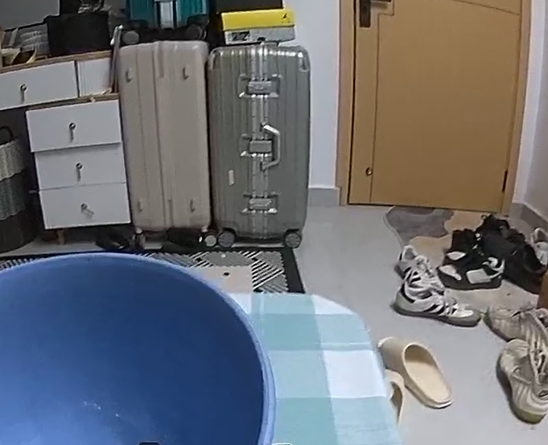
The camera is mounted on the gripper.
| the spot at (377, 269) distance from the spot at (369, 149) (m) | 1.07 |
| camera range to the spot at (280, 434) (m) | 0.46 |
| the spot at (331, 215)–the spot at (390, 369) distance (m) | 1.51 |
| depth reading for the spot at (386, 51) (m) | 2.79 |
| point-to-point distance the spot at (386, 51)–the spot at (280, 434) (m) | 2.74 |
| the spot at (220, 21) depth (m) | 2.20 |
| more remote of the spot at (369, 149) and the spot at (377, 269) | spot at (369, 149) |
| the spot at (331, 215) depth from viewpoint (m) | 2.85 |
